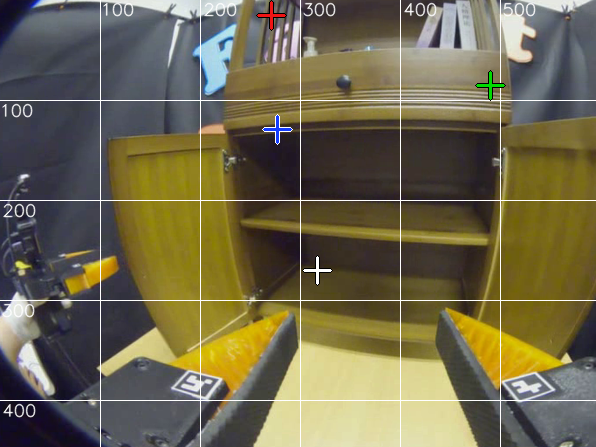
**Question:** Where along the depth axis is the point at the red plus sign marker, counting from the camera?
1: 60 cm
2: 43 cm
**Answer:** 1: 60 cm

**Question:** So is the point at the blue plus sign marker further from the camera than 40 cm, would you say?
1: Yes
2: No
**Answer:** 1: Yes

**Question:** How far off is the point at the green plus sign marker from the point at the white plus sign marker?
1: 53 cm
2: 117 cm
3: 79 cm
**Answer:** 3: 79 cm

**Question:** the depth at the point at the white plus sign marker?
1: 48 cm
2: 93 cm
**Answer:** 2: 93 cm

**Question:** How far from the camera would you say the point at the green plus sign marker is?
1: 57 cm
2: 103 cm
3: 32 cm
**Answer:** 3: 32 cm

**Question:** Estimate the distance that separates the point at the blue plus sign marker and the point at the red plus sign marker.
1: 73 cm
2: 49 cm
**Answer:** 2: 49 cm

